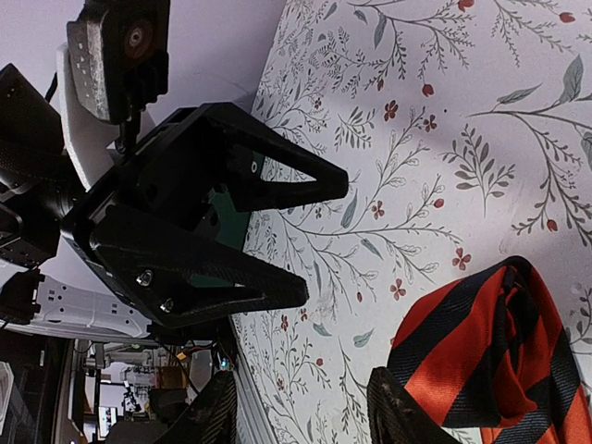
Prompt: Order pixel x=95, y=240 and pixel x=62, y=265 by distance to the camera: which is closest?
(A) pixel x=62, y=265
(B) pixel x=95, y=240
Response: B

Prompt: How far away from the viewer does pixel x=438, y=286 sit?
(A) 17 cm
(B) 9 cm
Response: A

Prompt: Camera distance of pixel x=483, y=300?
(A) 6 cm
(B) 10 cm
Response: B

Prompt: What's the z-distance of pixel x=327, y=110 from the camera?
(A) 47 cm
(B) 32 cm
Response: B

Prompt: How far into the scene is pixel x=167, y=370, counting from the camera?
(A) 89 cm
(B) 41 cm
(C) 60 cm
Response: A

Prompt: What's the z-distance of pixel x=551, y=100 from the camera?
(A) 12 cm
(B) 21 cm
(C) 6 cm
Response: A

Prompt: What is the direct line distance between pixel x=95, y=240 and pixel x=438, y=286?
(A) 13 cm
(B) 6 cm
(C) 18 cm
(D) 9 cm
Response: C

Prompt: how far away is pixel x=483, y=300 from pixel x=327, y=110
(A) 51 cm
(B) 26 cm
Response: B

